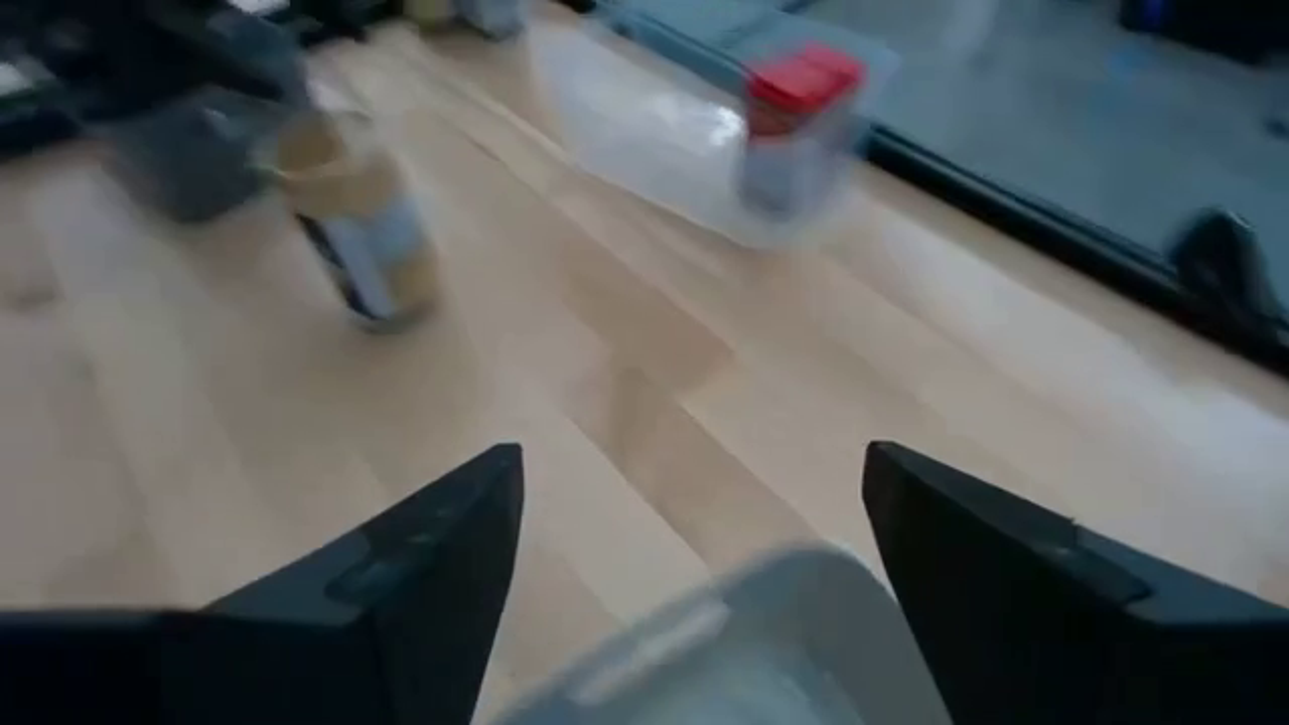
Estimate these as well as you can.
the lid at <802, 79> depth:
15 in.
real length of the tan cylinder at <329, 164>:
5 in.
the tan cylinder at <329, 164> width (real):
2 in.
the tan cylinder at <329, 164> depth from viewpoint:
13 in.
